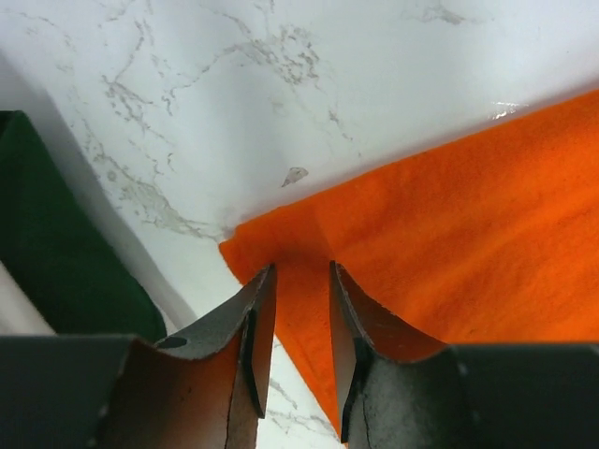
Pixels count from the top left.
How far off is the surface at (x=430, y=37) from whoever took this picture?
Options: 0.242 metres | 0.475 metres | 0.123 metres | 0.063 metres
0.123 metres
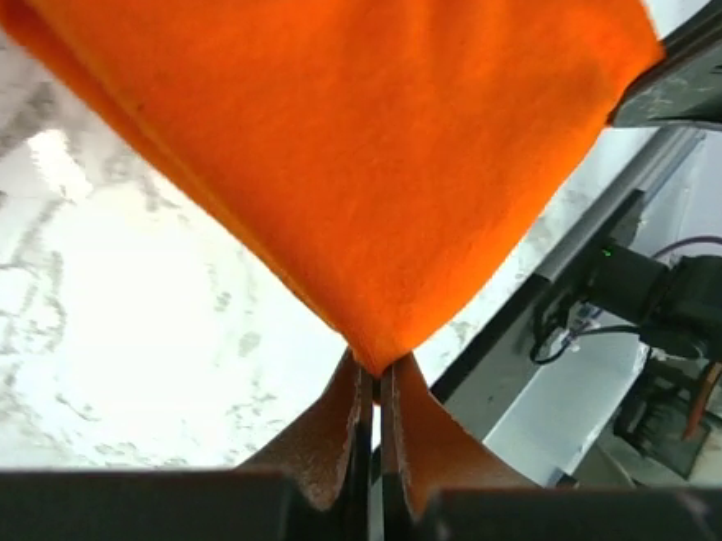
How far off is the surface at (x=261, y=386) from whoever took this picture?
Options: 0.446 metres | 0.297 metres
0.297 metres
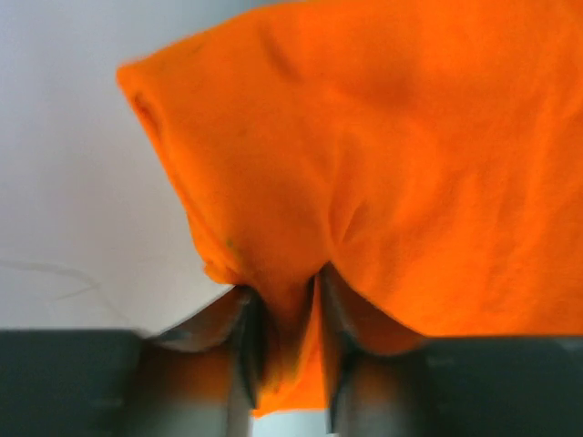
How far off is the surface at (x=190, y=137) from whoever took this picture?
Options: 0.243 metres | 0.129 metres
0.129 metres
